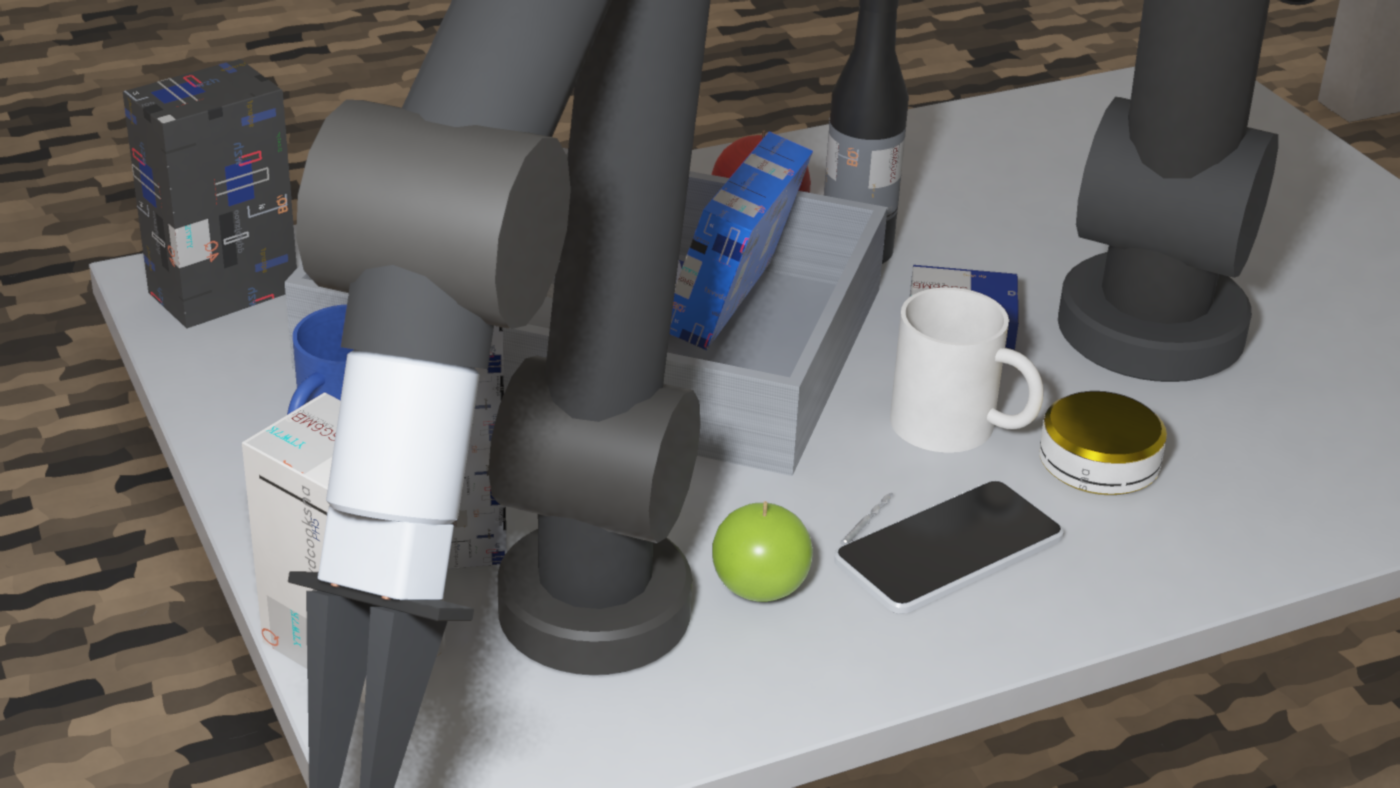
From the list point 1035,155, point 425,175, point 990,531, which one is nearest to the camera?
point 425,175

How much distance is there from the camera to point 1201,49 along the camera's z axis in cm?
146.8

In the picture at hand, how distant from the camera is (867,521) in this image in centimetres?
145.0

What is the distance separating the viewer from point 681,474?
4.262 ft

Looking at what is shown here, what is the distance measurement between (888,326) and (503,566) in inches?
17.26

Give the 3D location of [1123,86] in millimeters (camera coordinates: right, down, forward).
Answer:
(395, -287, 2015)

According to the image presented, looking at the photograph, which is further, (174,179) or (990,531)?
(174,179)

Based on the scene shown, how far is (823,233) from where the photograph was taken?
1.679 meters

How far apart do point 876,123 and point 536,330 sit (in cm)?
33.6

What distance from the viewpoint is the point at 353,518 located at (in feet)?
3.356

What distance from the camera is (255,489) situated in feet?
4.135

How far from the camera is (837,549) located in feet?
4.653

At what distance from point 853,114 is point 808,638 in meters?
0.476

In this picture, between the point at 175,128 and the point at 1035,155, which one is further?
the point at 1035,155

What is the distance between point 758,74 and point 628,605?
2220 millimetres

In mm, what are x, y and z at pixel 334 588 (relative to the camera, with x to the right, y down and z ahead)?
(-175, 93, 1033)

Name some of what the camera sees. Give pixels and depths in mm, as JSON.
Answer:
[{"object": "can", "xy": [1102, 442], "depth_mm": 1482}, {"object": "box", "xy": [212, 190], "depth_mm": 1575}]

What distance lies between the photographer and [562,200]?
1.047m
